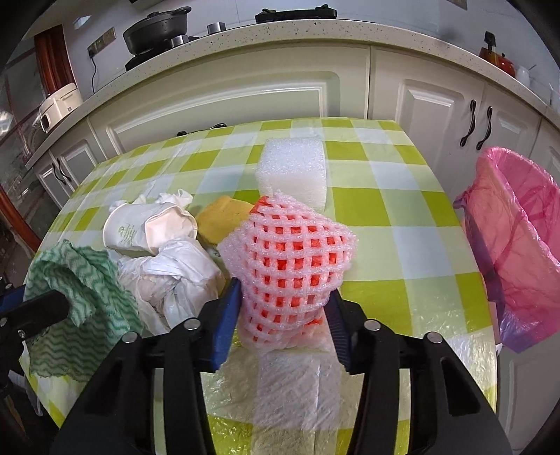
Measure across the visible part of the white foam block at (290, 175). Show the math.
Real span ~ 6.2 cm
Endpoints: (256, 176), (326, 174)
Span in pixels = sqrt((326 - 256)**2 + (176 - 174)**2) = 70 px
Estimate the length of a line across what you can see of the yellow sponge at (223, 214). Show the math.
Real span ~ 4.9 cm
Endpoints: (199, 235), (241, 200)
Span in pixels = sqrt((241 - 199)**2 + (235 - 200)**2) = 55 px
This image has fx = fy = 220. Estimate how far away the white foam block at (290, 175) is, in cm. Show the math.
Distance from the camera = focal length * real span / span in pixels = 220 * 6.2 / 70 = 19.5 cm
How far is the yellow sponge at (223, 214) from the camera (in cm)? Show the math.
Distance from the camera = focal length * real span / span in pixels = 220 * 4.9 / 55 = 19.6 cm
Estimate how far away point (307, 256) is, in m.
0.096
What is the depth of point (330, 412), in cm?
10.2
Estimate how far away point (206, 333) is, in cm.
7.3
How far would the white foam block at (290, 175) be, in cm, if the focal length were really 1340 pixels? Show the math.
Distance from the camera = focal length * real span / span in pixels = 1340 * 6.2 / 70 = 118.7 cm
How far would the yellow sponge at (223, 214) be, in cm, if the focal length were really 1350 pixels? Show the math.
Distance from the camera = focal length * real span / span in pixels = 1350 * 4.9 / 55 = 120.3 cm
